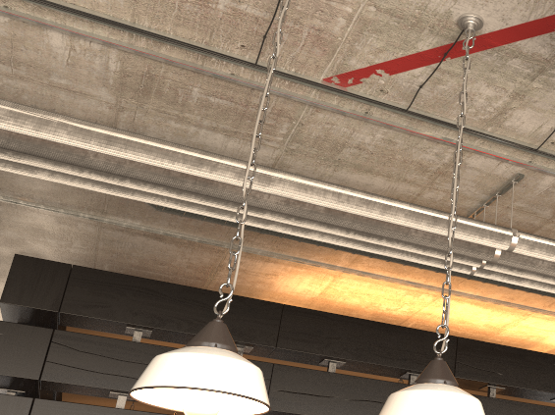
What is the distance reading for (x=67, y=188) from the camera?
516 centimetres

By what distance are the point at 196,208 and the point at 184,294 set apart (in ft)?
4.17

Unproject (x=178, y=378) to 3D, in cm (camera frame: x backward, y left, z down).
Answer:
(-219, 23, 43)

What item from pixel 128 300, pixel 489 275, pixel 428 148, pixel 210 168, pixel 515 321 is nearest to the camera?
pixel 210 168

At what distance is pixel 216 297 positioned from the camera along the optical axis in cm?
535

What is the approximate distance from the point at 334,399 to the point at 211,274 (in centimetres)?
143

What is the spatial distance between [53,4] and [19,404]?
7.76 ft

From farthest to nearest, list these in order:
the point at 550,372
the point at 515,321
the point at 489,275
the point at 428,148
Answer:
the point at 515,321
the point at 550,372
the point at 489,275
the point at 428,148

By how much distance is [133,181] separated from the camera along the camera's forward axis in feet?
13.2

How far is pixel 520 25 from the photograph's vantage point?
2.99 meters

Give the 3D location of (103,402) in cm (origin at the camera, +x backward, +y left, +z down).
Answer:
(-908, 167, 198)

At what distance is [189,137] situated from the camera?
170 inches

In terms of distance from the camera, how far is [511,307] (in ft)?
19.3

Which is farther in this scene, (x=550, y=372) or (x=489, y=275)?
(x=550, y=372)

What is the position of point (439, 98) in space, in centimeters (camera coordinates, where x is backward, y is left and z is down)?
(-356, -69, -48)

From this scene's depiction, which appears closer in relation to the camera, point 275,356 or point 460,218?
point 460,218

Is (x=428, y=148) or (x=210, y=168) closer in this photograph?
(x=210, y=168)

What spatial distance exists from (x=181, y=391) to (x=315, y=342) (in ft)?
9.66

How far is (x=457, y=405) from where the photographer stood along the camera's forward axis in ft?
7.56

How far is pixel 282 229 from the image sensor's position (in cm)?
423

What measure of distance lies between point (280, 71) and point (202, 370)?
1710 mm

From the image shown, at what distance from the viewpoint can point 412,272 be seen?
18.3 feet

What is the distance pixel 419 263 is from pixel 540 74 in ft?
4.71
